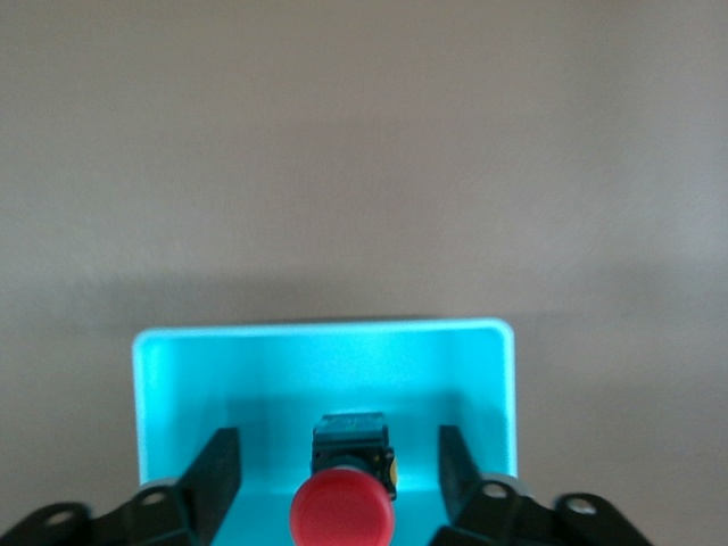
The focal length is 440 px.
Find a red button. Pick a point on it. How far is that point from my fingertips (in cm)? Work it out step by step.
Where the fingertips would meet: pixel (339, 444), depth ≈ 16.4 cm
Red button: pixel (342, 510), depth ≈ 15.2 cm
Forward = object depth - fingertip depth = 15.2 - 16.4 = -1.2 cm
Right of the fingertips ≈ 0.2 cm
Down from the fingertips ≈ 1.8 cm
Distance = sqrt(forward^2 + right^2 + down^2) = sqrt((-1.2)^2 + 0.2^2 + 1.8^2) = 2.2 cm
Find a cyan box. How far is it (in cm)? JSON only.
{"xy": [324, 375], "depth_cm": 23.3}
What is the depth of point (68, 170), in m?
0.234
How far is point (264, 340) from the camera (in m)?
0.233
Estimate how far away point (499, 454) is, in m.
0.179
